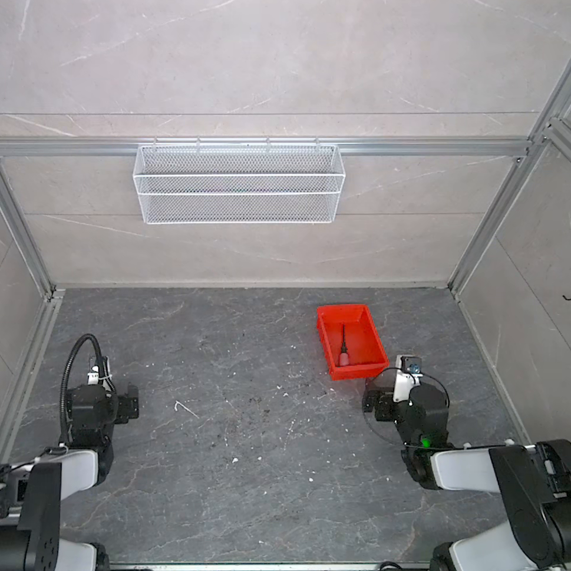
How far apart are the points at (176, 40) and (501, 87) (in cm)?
64.7
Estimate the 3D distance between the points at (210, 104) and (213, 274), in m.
0.47
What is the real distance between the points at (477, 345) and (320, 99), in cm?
77.0
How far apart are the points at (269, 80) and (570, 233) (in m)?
0.68
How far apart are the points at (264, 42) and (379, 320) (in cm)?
71.8
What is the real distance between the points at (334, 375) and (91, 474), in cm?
60.8
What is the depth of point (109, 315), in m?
1.17
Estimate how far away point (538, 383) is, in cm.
98.1
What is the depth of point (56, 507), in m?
0.49
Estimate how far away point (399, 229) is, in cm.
112.5
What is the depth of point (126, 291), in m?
1.23
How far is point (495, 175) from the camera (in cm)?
101.2
